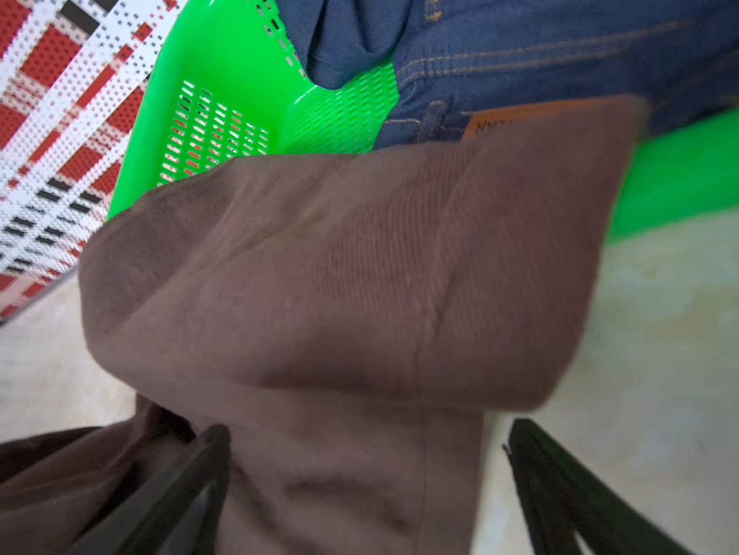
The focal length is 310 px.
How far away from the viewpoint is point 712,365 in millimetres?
111

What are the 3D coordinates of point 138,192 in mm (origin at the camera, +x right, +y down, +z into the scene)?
(-135, -46, 179)

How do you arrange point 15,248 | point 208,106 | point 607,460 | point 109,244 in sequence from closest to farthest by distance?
1. point 607,460
2. point 109,244
3. point 208,106
4. point 15,248

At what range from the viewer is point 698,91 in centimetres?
11.8

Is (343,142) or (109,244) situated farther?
(343,142)

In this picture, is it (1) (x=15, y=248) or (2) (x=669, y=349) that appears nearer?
(2) (x=669, y=349)

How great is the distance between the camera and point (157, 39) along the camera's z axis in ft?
0.949

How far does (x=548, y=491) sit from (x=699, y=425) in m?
0.072

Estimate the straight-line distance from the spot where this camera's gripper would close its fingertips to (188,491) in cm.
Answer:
4.8

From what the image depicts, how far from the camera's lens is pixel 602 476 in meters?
0.116

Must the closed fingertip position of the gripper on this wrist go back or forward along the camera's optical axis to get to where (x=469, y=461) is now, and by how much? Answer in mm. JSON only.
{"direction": "forward", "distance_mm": 37}

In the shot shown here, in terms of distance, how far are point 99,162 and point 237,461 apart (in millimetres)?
407

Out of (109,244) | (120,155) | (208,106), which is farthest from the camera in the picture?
(120,155)

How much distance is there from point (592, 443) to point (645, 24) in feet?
0.526

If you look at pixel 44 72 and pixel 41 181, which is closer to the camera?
pixel 44 72

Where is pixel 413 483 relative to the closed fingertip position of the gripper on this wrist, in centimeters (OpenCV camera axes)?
(2.0, 3.7, 4.5)

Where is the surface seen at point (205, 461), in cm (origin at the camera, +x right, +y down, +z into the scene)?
(-4.5, 4.7, 8.4)

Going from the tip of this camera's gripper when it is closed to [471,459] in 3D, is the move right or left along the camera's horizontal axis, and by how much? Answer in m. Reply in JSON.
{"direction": "right", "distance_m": 0.044}

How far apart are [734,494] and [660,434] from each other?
0.021 metres

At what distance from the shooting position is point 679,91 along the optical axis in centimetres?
12.1

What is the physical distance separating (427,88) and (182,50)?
0.186 m

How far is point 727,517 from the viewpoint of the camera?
3.91 inches

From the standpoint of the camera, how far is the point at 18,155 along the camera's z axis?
36.1 centimetres

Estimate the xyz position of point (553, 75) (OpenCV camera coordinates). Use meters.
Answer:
(0.089, -0.091, 0.149)

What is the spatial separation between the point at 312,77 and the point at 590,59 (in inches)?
7.07

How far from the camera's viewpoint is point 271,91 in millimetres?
271

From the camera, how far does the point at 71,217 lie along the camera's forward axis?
1.496 feet
